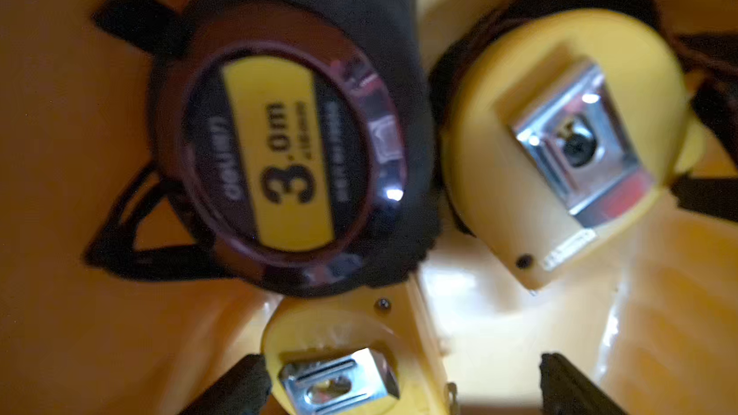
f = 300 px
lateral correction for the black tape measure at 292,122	Left.
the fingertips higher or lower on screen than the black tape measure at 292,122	Lower.
